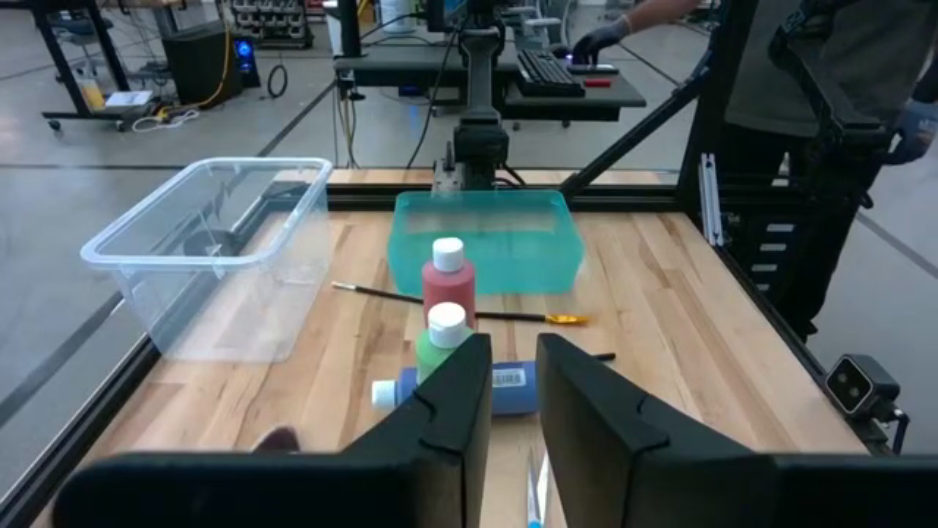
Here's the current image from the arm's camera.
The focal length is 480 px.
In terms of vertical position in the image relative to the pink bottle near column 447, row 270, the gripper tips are further down.
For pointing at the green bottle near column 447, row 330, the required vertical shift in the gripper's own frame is down.
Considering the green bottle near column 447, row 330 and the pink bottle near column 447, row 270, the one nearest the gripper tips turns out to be the green bottle.
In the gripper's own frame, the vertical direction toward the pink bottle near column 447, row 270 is down.
